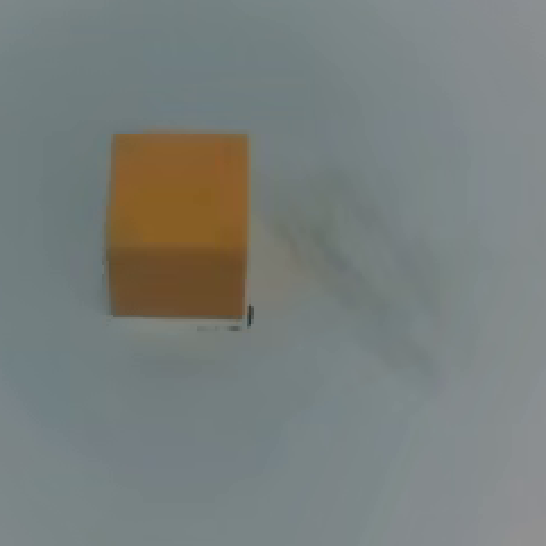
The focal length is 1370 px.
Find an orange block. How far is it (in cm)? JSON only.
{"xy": [180, 220], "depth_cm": 38.2}
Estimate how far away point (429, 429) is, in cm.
40.7
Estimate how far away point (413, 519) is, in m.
0.394
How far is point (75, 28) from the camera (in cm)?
48.8
